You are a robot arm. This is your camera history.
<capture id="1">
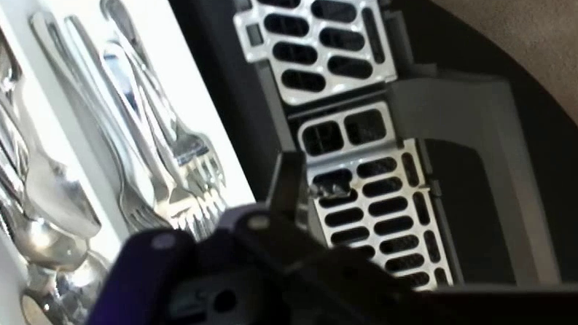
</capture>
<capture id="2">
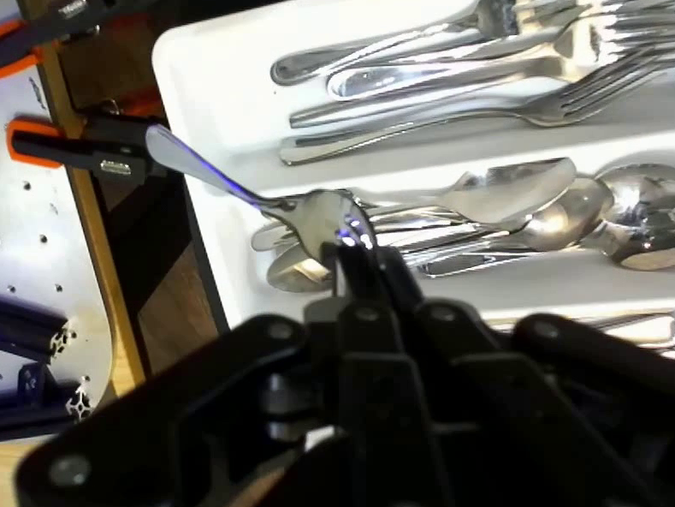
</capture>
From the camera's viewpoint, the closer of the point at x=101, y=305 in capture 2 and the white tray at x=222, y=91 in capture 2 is the white tray at x=222, y=91 in capture 2.
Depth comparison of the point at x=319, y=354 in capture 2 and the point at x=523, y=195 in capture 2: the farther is the point at x=523, y=195 in capture 2.
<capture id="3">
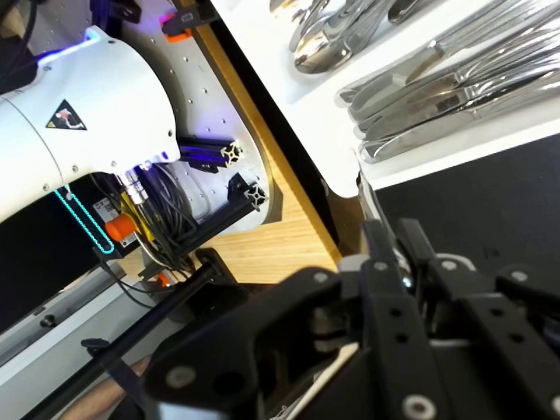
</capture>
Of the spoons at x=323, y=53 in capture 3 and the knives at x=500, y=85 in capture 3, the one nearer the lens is the knives.
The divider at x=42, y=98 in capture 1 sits 15.0 inches from the camera.
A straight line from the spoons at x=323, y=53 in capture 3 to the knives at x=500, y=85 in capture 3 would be 5.7 inches long.
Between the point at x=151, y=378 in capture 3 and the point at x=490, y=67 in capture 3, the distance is 11.3 inches.
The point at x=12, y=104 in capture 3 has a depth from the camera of 18.0 inches.
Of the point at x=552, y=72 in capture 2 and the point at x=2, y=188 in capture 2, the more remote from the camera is the point at x=2, y=188 in capture 2.
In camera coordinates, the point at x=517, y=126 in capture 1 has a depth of 8.4 inches.
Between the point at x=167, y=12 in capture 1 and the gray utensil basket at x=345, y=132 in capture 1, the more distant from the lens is the point at x=167, y=12 in capture 1.
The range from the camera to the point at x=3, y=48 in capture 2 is 13.6 inches.
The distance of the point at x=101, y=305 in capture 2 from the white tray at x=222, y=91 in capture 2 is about 7.3 inches.
